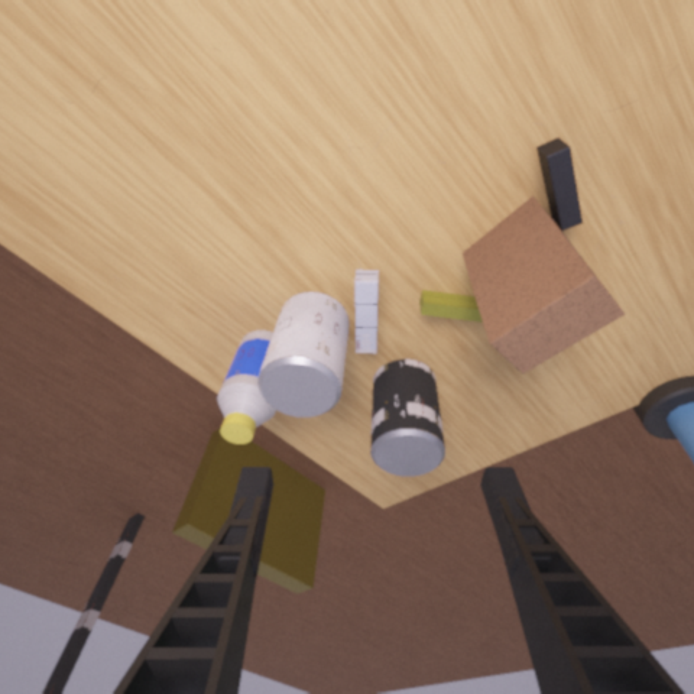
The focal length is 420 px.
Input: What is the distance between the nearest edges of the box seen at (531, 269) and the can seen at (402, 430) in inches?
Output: about 5 inches
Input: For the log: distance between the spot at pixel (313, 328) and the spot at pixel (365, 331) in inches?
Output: about 3 inches
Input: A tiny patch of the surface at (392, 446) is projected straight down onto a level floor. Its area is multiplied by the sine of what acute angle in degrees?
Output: about 89°
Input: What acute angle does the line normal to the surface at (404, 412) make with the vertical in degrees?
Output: about 90°
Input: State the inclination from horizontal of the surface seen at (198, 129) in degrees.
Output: about 0°
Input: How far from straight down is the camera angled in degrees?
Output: about 39°
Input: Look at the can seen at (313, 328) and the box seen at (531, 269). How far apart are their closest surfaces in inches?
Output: about 5 inches
